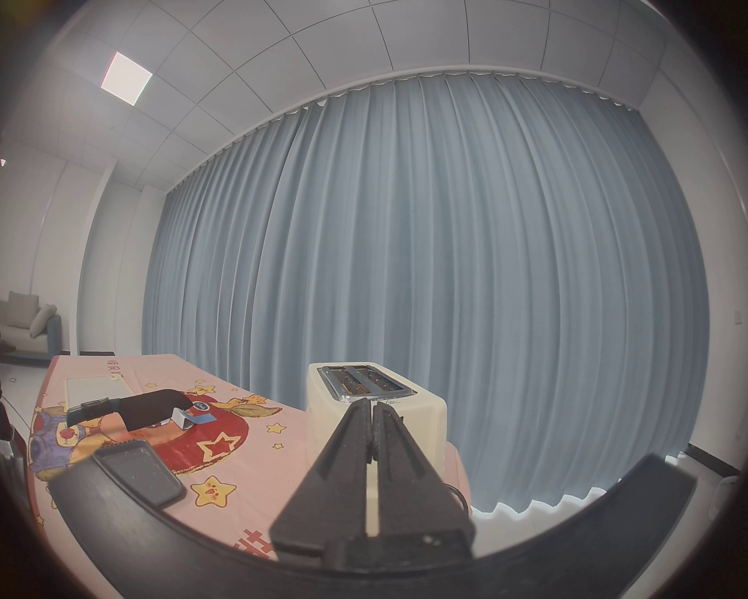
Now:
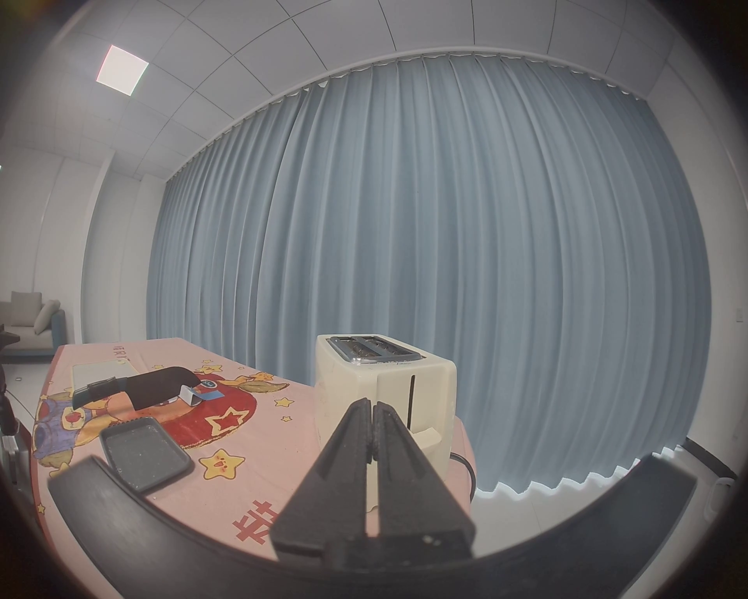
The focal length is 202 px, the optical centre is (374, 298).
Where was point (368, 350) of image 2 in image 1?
[358, 384]
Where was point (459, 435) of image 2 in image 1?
[453, 464]
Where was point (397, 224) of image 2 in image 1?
[393, 244]
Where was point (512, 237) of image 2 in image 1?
[508, 256]
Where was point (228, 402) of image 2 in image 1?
[220, 426]
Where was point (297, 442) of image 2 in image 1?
[288, 471]
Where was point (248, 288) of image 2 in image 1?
[244, 305]
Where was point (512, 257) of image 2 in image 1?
[508, 277]
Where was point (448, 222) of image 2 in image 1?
[444, 242]
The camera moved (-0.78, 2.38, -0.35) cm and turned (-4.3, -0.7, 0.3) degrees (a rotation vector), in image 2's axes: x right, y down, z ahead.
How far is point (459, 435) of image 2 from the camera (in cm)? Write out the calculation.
Same point in image 1: (453, 464)
Lens distortion: too large to triangulate
Depth ≈ 28.3 cm
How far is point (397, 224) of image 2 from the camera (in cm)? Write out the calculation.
Same point in image 1: (393, 244)
Lens distortion: small
Corrected for the turn = (393, 244) rotated by (4.3, 0.7, -0.3) degrees = (396, 227)
Shift in y = 227 - 224 = 3 px, too small to triangulate
Depth ≈ 89.8 cm
